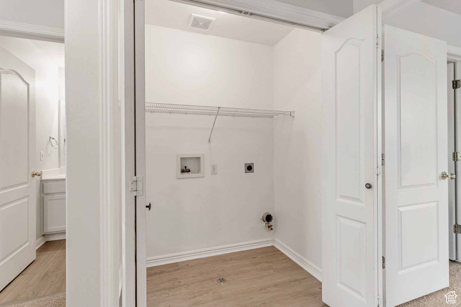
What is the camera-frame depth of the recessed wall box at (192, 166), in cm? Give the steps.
Edge pixels: (176, 165), (204, 165)
True span across the line of sight ≈ 31.4 cm
Apparent span = 204 − 176 = 28 px
Focal length ≈ 220 px
Distance = focal length × true span / apparent span = 220 × 31.4 / 28 = 246.7 cm
